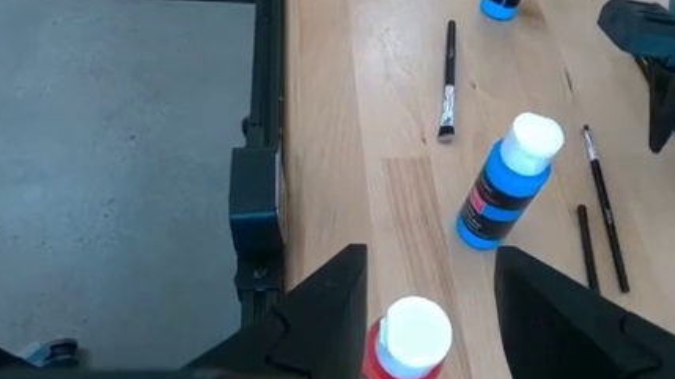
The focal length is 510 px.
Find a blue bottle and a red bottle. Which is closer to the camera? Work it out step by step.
Blue bottle: at (504, 184), depth ≈ 27.5 cm
Red bottle: at (405, 357), depth ≈ 18.4 cm
Compare the depths: 18.4 < 27.5
Closer: red bottle
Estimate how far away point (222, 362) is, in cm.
6.1
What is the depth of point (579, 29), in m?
0.482
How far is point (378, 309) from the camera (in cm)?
29.6
